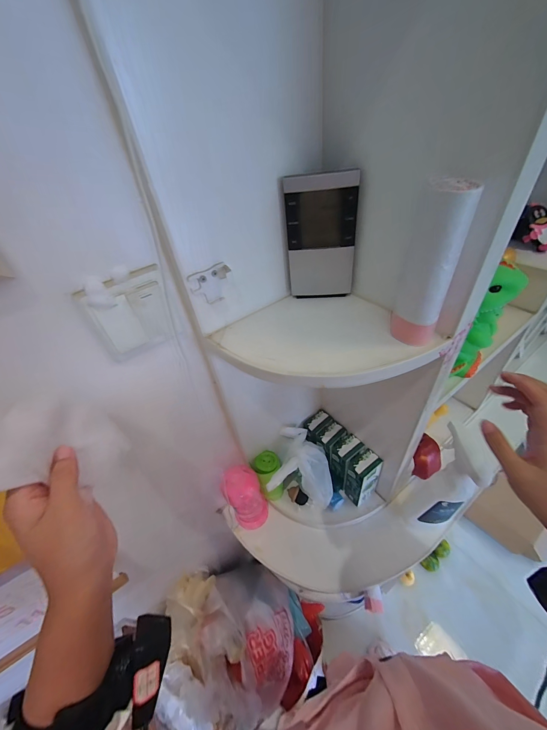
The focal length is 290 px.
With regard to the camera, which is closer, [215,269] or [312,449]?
[215,269]

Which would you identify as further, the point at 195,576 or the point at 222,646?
the point at 195,576

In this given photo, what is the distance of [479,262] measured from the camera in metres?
0.248

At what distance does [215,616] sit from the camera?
26.29 inches

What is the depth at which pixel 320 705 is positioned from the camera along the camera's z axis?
317 millimetres

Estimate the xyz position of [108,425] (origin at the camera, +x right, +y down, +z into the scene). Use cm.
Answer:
(-17.4, 6.4, 30.1)

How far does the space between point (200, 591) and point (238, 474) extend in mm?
405

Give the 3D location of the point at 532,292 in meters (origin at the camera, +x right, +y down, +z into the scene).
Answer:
(0.470, -0.131, 0.518)

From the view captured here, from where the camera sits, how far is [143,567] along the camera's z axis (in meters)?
0.566

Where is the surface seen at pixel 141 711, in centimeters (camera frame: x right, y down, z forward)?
(-10.8, 28.3, 23.3)

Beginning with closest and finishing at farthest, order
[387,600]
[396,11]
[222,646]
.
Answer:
[396,11] → [222,646] → [387,600]

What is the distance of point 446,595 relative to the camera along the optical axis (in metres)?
1.101

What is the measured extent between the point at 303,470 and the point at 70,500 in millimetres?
418

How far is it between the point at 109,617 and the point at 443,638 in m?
1.340

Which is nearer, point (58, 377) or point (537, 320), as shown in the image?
point (58, 377)

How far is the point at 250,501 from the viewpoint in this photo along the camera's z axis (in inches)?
22.28

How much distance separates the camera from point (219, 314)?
0.351 m

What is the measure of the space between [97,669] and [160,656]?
51 millimetres

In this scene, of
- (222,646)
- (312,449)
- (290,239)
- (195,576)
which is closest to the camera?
(290,239)

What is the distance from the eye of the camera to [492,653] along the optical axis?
0.980 meters

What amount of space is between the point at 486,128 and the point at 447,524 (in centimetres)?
62.4

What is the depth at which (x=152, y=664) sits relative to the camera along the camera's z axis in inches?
9.32

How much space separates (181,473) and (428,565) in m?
1.203
